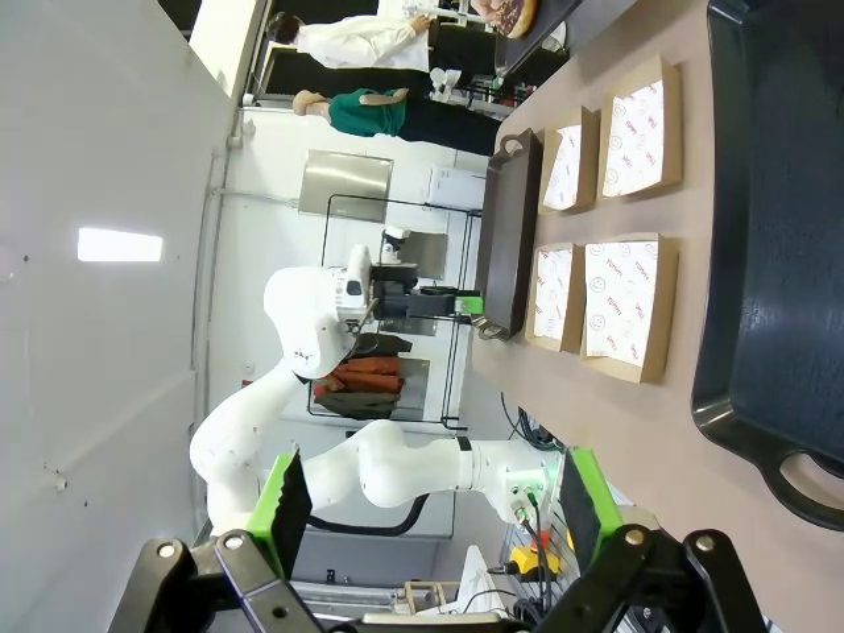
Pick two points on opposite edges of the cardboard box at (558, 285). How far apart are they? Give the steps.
True size ≈ 14.7 cm
Endpoints: (551, 349), (563, 244)
Size in the image = sqrt((563 - 551)^2 + (349 - 244)^2) = 106 px
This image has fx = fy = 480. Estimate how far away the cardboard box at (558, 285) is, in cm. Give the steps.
Depth = focal length * true size / size in the image = 480 * 14.7 / 106 = 66.6 cm
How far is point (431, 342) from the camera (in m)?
4.240
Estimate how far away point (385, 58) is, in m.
2.043
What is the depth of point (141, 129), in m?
2.270
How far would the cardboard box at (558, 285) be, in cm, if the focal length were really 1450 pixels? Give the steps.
Depth = focal length * true size / size in the image = 1450 * 14.7 / 106 = 201.1 cm
